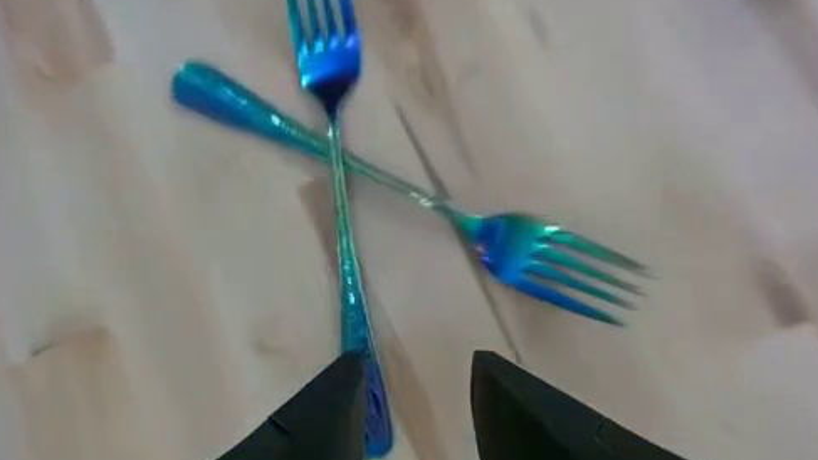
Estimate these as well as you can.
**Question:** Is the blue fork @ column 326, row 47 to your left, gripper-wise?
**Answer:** Yes.

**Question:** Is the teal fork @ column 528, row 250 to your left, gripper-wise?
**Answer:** No.

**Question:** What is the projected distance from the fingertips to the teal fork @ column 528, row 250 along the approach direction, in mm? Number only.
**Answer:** 76

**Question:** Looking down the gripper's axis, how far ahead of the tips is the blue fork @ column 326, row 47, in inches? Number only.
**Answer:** 4.5

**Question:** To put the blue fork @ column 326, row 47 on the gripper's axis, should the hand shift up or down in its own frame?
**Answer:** up

